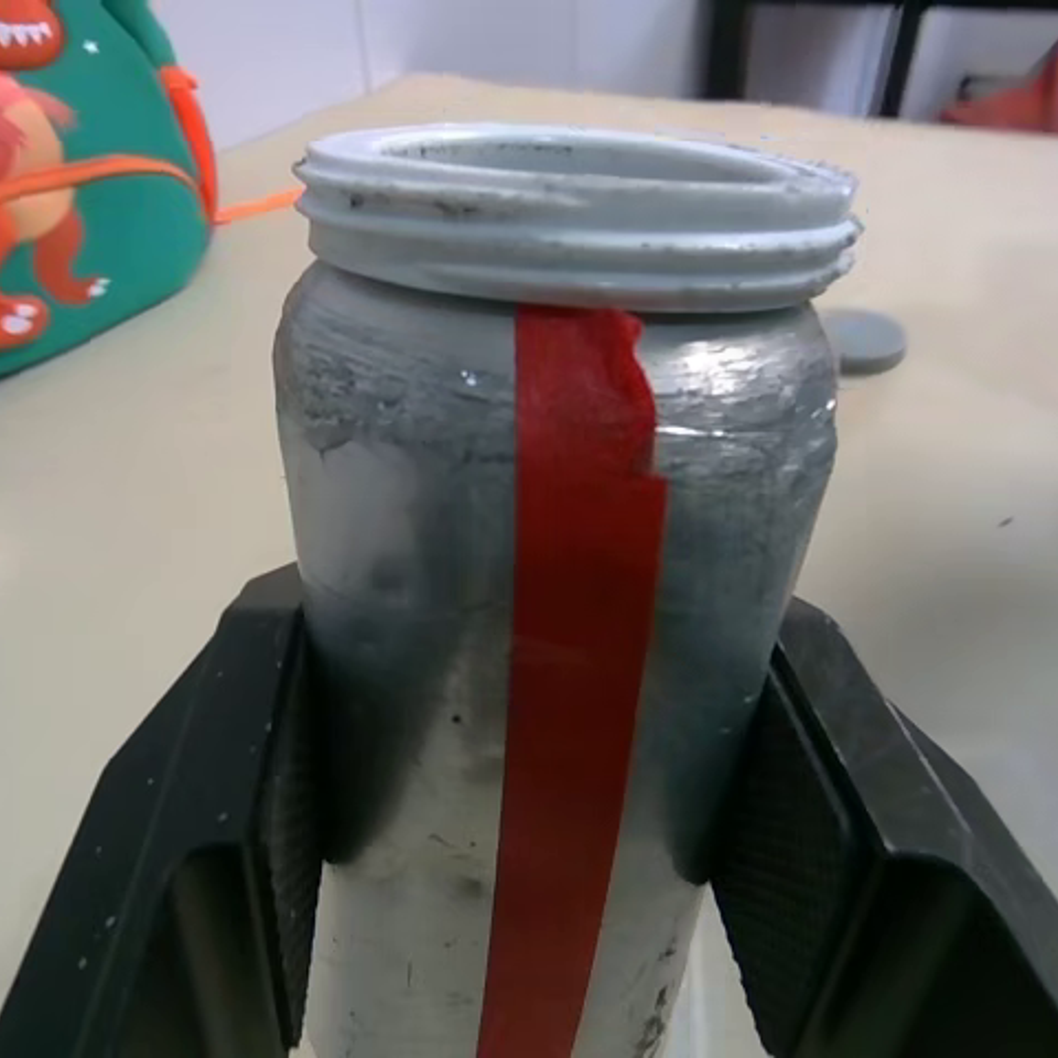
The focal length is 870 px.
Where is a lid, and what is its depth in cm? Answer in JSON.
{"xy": [554, 214], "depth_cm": 5.6}
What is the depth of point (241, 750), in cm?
6.3
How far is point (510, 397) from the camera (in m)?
0.06
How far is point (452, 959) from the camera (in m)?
0.08
